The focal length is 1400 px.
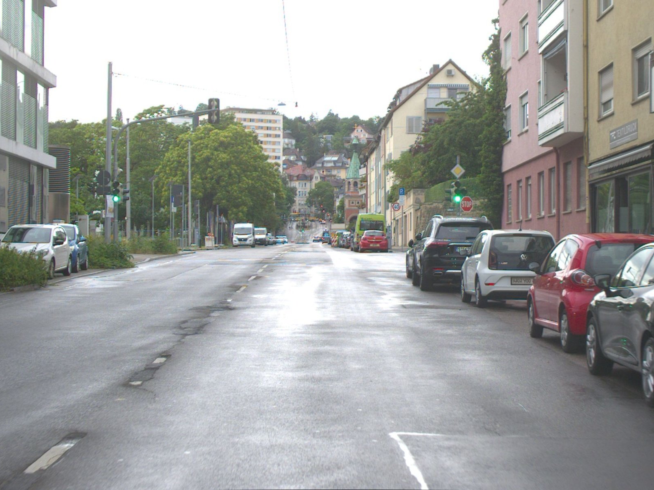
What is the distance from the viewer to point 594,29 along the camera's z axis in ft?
127

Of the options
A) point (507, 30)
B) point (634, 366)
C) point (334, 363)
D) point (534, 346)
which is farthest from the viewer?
point (507, 30)

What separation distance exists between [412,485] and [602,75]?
1241 inches

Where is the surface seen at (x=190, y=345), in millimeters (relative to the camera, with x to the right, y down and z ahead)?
(-1716, 1260, 17635)

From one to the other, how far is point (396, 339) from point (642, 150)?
16.4 meters

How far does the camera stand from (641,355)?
1294 centimetres

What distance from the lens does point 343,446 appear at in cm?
977

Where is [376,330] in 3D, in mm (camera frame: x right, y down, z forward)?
(714, 1233, 20310)

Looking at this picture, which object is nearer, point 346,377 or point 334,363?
point 346,377

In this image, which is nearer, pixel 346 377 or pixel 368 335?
pixel 346 377

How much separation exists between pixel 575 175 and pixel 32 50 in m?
22.8

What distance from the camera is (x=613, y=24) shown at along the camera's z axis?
36.9 m

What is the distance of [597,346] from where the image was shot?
14704 mm

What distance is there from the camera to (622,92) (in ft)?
119

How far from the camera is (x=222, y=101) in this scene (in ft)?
179

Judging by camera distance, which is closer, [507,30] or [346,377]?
[346,377]

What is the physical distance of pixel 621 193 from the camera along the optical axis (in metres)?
37.7

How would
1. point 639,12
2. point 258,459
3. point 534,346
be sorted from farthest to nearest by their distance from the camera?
point 639,12 > point 534,346 > point 258,459

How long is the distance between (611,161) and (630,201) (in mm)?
2574

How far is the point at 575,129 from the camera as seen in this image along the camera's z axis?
128 ft

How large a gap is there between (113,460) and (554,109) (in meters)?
39.9

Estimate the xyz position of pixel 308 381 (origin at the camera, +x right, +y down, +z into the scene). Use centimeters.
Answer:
(-18, 133, 1369)

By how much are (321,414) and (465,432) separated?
1.37m
